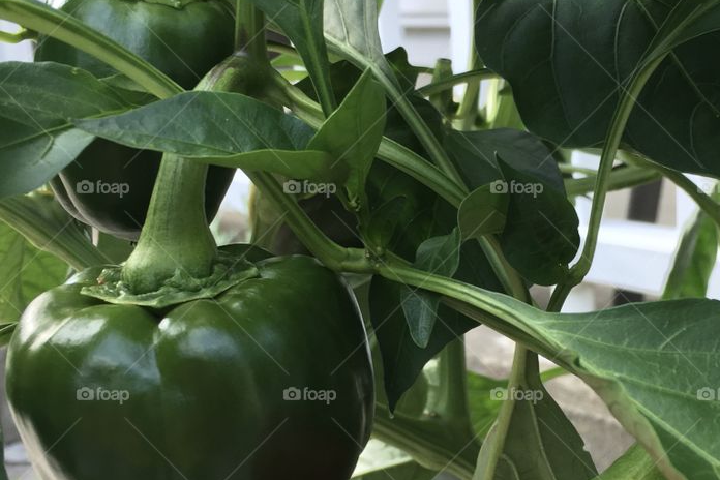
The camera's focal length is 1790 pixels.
(1) camera to the green leaf at (227, 136) distance pls
A) 0.930 m
B) 0.463 m
C) 1.870 m
Solution: B) 0.463 m
